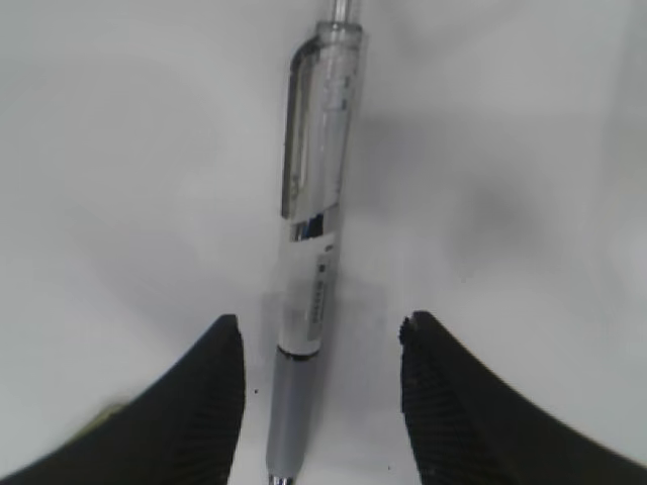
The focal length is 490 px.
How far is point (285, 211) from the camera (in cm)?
12.9
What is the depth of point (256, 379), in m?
0.15
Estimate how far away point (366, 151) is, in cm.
12.6
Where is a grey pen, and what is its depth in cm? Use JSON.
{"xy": [325, 76], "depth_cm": 11.8}
